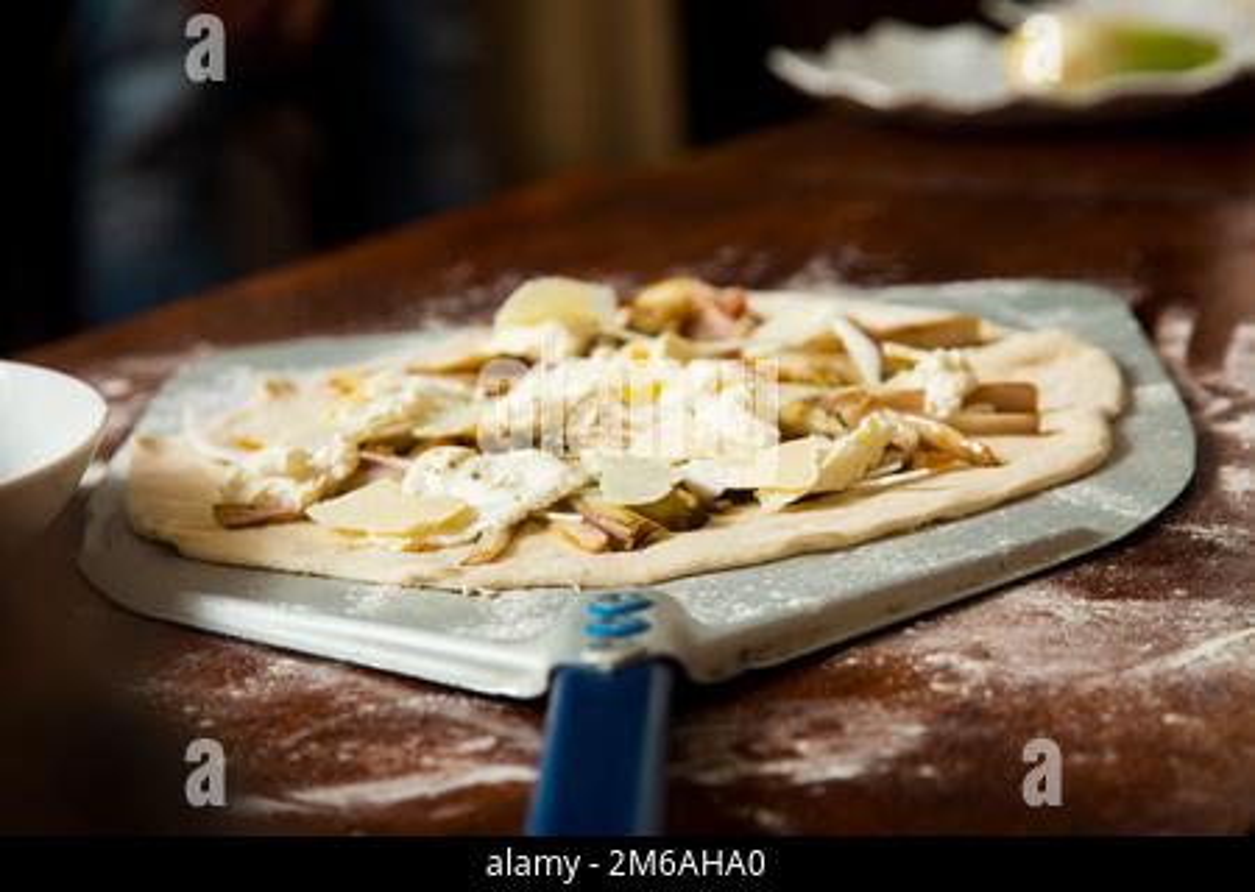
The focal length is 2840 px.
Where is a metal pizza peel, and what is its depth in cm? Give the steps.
Position in the image: (665, 617)
Endpoints: (104, 592), (1183, 483)
Apparent span = √((1183 - 104)² + (592 - 483)²) = 1084 px
Real span ≈ 32.3 cm
Depth = focal length × real span / apparent span = 2840 × 32.3 / 1084 = 84.6 cm
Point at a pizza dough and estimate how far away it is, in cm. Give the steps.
Position in the image: (698, 550)
Endpoints: (146, 533), (1108, 450)
Apparent span = √((1108 - 146)² + (533 - 450)²) = 966 px
Real span ≈ 31.0 cm
Depth = focal length × real span / apparent span = 2840 × 31.0 / 966 = 91.1 cm
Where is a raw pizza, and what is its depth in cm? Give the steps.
Position in the image: (631, 439)
Endpoints: (129, 489), (1116, 388)
Apparent span = √((1116 - 129)² + (489 - 388)²) = 992 px
Real span ≈ 33.4 cm
Depth = focal length × real span / apparent span = 2840 × 33.4 / 992 = 95.6 cm
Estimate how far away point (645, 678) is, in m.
0.764
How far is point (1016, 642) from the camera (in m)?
0.825
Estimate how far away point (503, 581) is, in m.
0.868
